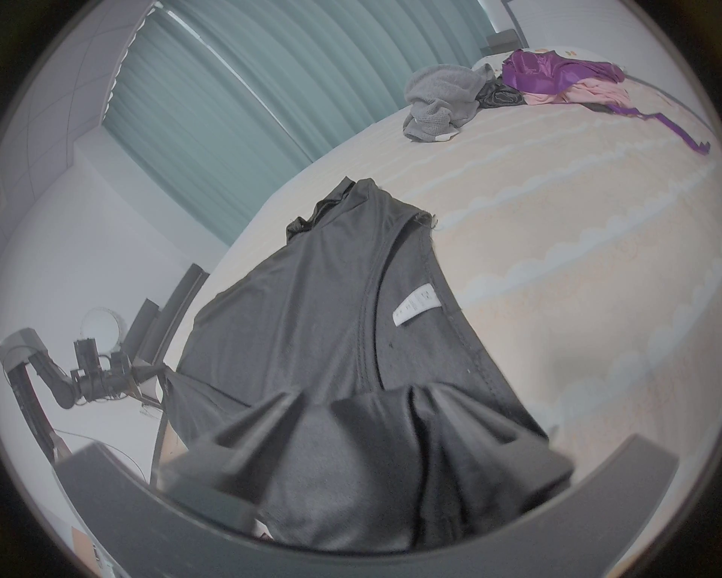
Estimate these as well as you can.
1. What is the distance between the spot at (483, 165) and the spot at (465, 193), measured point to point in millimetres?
57 mm
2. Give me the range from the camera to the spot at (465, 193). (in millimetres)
162 mm
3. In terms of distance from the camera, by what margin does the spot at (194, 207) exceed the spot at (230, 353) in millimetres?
1459 mm
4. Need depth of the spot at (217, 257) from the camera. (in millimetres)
2018 mm
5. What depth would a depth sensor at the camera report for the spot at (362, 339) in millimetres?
131 mm
